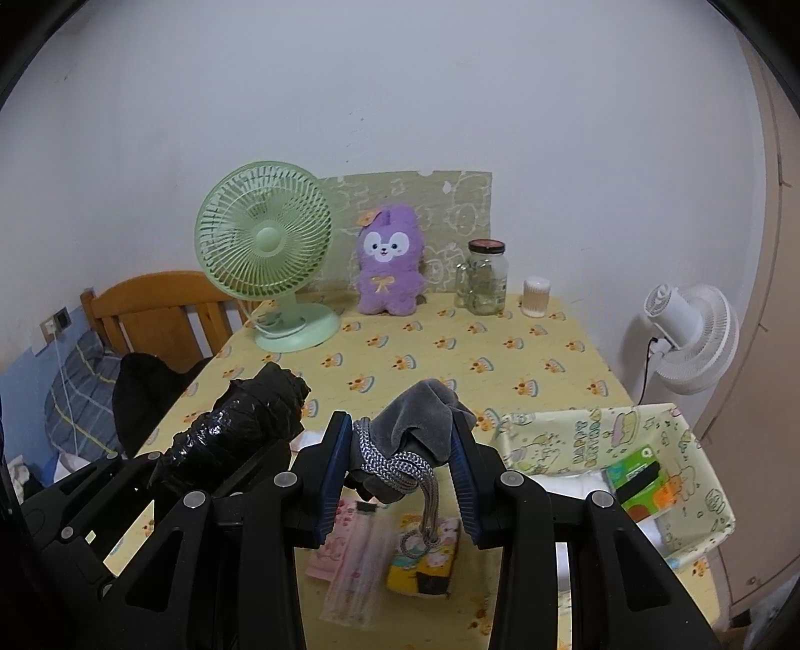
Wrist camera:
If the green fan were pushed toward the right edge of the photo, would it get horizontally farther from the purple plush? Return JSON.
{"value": "no"}
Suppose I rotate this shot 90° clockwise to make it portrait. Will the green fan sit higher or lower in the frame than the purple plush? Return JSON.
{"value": "higher"}
